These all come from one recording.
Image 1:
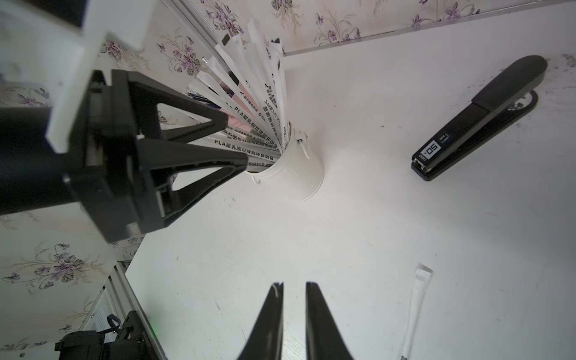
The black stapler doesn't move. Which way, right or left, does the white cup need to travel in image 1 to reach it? Right.
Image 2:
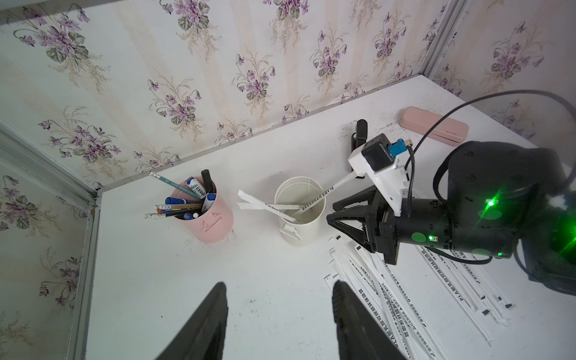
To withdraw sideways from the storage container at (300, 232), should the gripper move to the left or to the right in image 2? Left.
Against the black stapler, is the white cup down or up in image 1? Down.
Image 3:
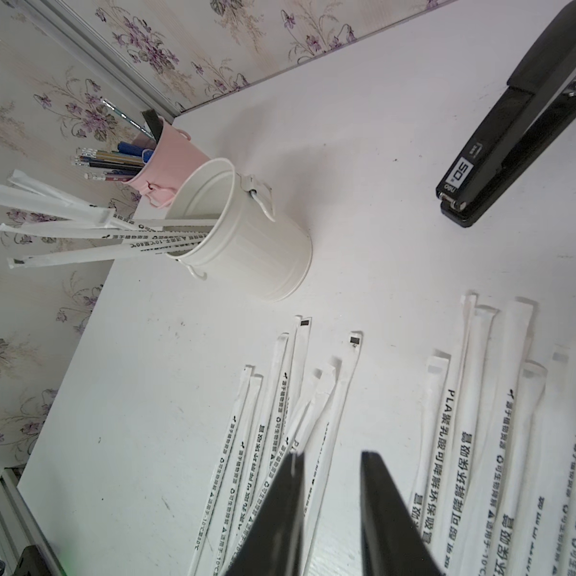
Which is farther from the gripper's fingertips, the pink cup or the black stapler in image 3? The pink cup.
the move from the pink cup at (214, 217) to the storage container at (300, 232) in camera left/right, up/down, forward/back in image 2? 16.3 centimetres right; 2.2 centimetres down; 1.9 centimetres back.
